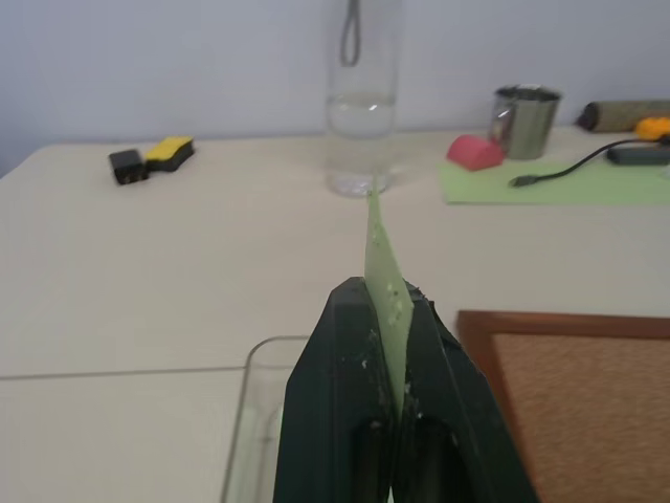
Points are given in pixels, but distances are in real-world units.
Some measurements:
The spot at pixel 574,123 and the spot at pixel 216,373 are 24.6 in apart.
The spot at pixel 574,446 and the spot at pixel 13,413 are 12.1 in apart.
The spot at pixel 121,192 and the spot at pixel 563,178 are 20.1 in apart.
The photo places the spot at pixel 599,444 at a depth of 8.0 in.
